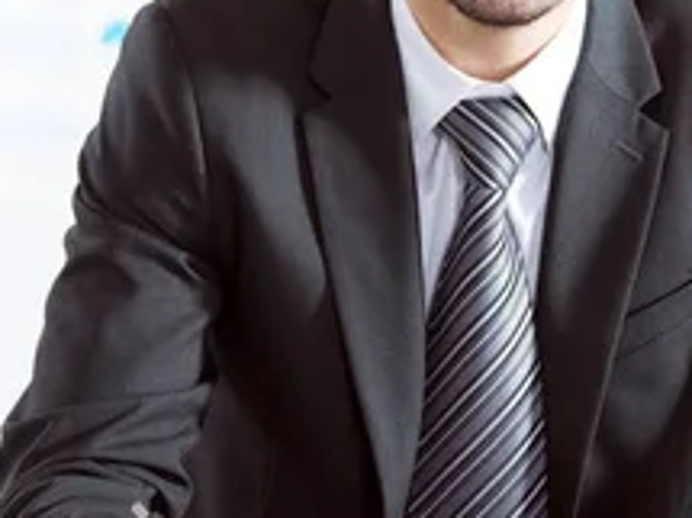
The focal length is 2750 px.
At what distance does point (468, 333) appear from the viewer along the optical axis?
1920mm

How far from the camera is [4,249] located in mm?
3072

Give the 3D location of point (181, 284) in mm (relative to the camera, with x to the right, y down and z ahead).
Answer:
(-114, 18, 1910)

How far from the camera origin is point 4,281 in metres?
3.08

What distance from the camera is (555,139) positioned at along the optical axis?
1.97 m

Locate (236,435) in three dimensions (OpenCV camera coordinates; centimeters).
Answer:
(-8, 13, 202)

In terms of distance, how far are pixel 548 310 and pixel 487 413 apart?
0.08 m

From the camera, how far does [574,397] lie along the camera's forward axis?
1.92 m

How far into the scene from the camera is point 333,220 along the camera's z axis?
1.93m

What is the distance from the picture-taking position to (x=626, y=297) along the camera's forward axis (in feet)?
6.32

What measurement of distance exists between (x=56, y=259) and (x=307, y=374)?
117cm

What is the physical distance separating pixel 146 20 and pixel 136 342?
0.91ft

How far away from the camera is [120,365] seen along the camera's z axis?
72.7 inches

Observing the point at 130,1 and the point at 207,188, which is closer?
the point at 207,188

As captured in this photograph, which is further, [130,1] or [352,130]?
[130,1]

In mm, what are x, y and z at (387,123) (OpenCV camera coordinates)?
(30, -96, 1951)

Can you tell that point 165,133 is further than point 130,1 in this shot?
No

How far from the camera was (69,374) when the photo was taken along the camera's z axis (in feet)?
6.05

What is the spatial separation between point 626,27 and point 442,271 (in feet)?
0.79

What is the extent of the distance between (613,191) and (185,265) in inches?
12.1

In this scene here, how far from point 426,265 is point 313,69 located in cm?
16
